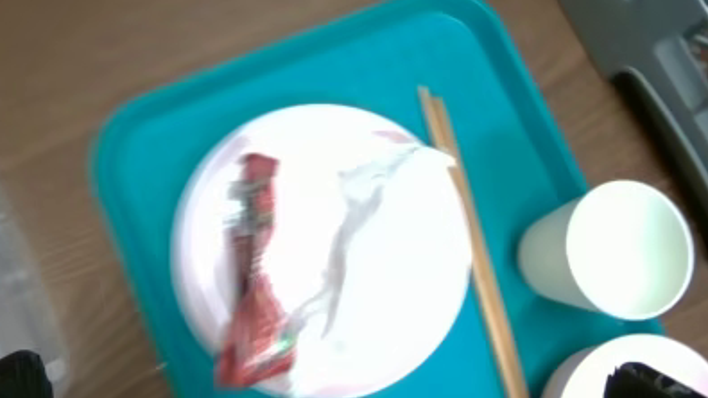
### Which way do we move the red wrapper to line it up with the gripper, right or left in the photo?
right

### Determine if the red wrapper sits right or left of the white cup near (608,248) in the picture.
left

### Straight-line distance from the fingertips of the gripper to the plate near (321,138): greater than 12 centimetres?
yes

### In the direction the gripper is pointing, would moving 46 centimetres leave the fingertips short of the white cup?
no

